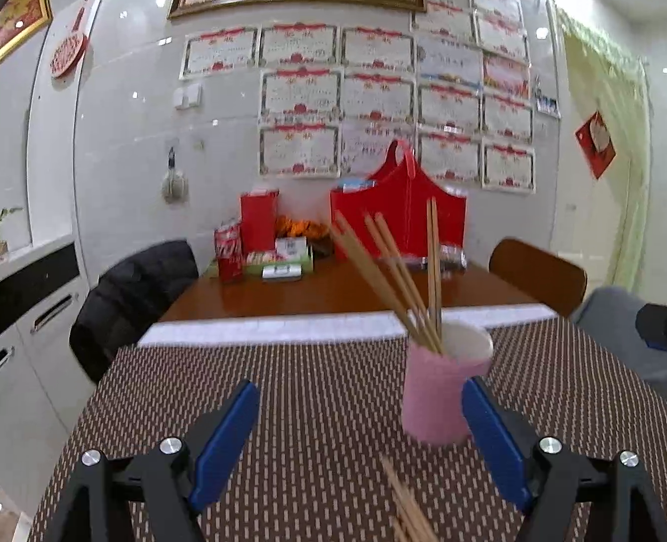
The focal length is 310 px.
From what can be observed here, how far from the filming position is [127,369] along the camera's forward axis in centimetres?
36.3

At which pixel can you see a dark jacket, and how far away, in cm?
(132, 292), 56.2 cm

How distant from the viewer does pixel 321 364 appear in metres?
0.400

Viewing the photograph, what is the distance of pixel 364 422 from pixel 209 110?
3.412ft

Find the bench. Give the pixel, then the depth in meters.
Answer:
(336,292), 0.653 meters

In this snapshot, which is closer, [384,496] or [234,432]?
[234,432]

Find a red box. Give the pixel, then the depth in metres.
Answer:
[259,218], 0.887 metres

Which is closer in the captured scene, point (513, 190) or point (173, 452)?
point (173, 452)

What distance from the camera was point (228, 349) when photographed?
0.433 m

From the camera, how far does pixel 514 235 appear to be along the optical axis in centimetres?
112.9

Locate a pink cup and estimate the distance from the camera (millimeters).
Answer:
(443,392), 235 millimeters

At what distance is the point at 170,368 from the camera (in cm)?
37.9

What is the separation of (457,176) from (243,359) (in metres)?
0.980

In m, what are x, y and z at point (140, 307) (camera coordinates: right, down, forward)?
(-0.424, 0.068, 0.575)

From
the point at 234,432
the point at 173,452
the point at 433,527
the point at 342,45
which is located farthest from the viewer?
the point at 342,45

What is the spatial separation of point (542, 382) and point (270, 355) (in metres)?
0.389

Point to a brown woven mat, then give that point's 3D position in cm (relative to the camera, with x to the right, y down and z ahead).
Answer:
(306,417), at (-3.1, 15.7, 30.5)

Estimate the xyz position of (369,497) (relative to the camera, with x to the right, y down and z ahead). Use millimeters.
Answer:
(27, 190, 206)

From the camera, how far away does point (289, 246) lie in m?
0.911

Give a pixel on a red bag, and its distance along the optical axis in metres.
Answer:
(401,218), 0.862 metres

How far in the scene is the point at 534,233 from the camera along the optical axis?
3.716 feet

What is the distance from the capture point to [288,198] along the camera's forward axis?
1015 mm

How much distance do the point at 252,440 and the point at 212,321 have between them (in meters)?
0.294
